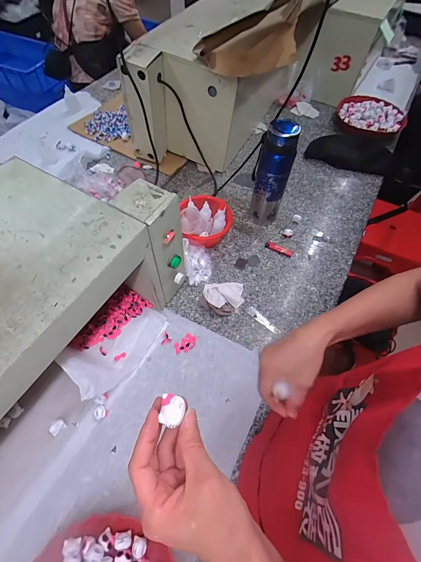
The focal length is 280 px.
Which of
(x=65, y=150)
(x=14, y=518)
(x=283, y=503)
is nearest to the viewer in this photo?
(x=283, y=503)

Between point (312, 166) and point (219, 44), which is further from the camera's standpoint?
point (312, 166)

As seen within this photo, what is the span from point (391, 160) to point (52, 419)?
1211mm

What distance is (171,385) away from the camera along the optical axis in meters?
0.590

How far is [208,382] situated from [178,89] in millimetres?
769

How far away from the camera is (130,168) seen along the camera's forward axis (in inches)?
34.83

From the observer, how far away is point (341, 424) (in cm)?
28.4

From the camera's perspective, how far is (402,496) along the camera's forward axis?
0.582 ft

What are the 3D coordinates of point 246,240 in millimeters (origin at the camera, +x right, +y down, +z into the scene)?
(102, -115, 796)

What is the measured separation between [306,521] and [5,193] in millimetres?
597

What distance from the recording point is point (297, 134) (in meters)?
0.597

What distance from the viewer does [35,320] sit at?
352mm

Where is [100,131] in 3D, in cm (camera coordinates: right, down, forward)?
(-38.9, -52.8, 100.2)

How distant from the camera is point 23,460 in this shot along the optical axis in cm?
50.0

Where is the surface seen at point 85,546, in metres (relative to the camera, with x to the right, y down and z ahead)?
(-0.195, 0.416, 0.444)

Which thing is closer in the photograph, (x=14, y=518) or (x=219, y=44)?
(x=14, y=518)

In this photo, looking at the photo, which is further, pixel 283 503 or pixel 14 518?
pixel 14 518

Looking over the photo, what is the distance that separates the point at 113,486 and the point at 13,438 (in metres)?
0.202

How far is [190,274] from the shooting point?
26.91 inches

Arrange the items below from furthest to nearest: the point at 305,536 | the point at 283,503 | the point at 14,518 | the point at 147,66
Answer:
1. the point at 147,66
2. the point at 14,518
3. the point at 283,503
4. the point at 305,536

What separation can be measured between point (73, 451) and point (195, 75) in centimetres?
88.7

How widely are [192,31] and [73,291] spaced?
80.2 cm

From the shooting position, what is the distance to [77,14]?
1210 millimetres
